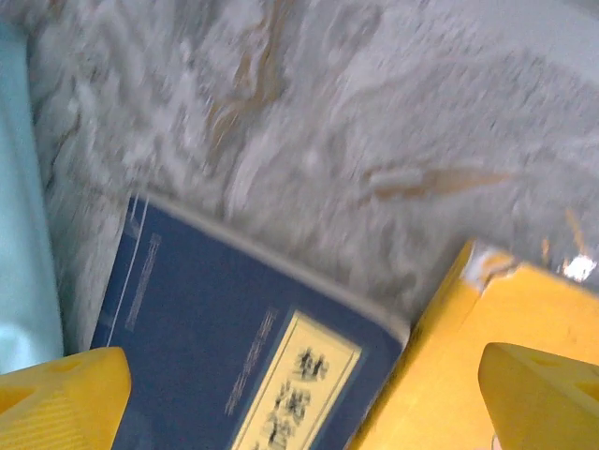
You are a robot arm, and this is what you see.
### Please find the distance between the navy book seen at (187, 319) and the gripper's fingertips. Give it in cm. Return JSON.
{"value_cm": 8.5}

